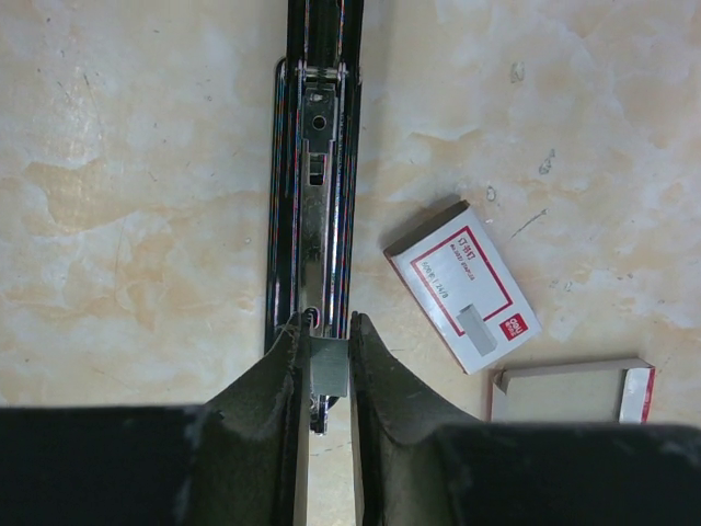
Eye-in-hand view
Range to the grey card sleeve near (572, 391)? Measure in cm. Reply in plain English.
In this image, the depth of the grey card sleeve near (572, 391) is roughly 23.2 cm.
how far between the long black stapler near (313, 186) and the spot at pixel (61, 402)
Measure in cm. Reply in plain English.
From the long black stapler near (313, 186) to the spot at pixel (61, 402) it is 15.9 cm.
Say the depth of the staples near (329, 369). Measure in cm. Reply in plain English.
Measured from the camera, the staples near (329, 369) is 13.9 cm away.
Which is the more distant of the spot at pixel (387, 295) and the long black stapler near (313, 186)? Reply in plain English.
Seen from the camera, of the spot at pixel (387, 295) and the long black stapler near (313, 186) the further one is the spot at pixel (387, 295).
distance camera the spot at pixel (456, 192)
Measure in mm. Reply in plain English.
The spot at pixel (456, 192) sits 196 mm from the camera.
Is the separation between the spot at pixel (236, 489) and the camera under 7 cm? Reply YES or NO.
YES
